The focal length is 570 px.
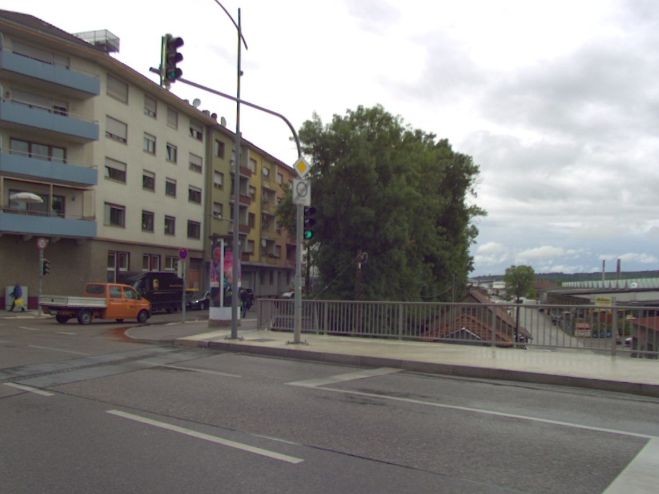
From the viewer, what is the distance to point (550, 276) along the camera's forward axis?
1244 cm

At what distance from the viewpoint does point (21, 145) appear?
32.2m

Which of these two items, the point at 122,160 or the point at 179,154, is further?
the point at 179,154

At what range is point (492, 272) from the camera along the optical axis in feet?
43.0

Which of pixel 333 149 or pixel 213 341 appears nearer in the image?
pixel 213 341

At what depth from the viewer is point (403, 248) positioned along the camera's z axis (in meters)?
34.8

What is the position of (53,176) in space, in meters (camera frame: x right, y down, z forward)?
(-16.43, -4.08, 33.37)

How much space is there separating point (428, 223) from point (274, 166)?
26.6 m

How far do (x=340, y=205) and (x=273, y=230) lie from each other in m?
34.6

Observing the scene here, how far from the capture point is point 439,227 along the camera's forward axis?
1807 inches

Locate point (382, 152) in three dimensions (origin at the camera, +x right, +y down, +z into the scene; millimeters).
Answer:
(3087, -5330, 33910)

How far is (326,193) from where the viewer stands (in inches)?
1358

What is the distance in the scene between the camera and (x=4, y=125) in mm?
31136

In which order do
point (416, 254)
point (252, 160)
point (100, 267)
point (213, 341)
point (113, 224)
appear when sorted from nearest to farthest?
point (213, 341), point (100, 267), point (113, 224), point (416, 254), point (252, 160)

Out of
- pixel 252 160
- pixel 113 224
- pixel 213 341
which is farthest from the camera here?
pixel 252 160

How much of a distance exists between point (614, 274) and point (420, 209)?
109 feet

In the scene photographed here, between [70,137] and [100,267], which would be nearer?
[100,267]

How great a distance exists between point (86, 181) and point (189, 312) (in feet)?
91.0

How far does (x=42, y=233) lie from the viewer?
34340mm

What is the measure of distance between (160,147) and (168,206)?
19.0 ft

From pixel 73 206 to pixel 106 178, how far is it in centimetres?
454

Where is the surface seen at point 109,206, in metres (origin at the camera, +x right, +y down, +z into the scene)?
(-15.12, -2.74, 38.65)

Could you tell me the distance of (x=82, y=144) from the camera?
114 ft
